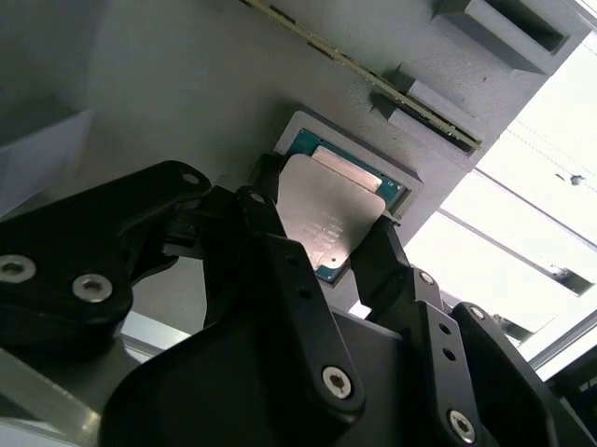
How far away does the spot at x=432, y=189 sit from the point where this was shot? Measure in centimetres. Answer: 15.4 cm from the camera.
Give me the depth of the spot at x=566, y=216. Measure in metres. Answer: That's 0.168 m.
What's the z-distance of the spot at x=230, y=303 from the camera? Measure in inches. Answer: I'd estimate 3.6 in.
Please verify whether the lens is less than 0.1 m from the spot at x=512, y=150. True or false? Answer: False
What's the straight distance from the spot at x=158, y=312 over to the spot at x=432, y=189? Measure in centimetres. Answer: About 14.6 cm apart.
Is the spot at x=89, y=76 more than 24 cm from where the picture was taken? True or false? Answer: False
